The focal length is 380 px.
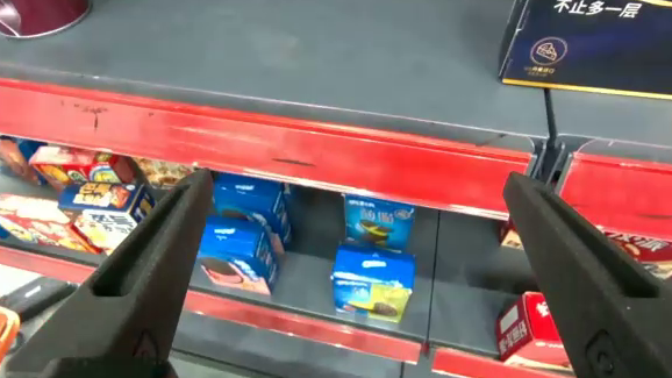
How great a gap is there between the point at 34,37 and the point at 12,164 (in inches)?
21.61

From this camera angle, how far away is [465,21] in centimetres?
26.6

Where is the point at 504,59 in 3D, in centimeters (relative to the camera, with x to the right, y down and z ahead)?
(9.5, -7.3, 21.5)

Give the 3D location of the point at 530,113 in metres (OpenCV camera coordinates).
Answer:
(0.106, -0.041, 0.206)

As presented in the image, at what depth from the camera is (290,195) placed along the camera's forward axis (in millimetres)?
624

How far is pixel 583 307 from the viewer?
0.275ft

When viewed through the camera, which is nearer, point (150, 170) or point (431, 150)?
point (431, 150)

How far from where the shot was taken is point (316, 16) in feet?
0.903

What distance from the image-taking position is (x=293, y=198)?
0.676m

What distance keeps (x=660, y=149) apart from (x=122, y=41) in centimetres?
33.1

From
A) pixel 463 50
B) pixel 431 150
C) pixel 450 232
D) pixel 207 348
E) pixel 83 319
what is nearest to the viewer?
pixel 83 319

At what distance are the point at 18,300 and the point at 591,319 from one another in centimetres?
137.4

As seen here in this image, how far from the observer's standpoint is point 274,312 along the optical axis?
0.573 meters

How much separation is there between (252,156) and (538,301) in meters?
0.392

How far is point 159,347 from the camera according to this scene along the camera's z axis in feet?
0.272

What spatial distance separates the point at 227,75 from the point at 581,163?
0.206m

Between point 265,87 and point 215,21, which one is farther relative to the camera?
point 215,21

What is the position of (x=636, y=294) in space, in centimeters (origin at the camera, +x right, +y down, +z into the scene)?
(6.4, 2.2, 8.0)

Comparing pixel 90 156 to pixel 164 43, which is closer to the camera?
pixel 164 43

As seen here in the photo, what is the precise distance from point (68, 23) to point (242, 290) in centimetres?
41.9

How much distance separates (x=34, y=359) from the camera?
0.061m

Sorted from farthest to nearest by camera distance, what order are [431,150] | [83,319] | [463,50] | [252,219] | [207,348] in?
[207,348], [252,219], [463,50], [431,150], [83,319]

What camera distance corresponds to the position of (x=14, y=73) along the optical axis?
25.2 centimetres
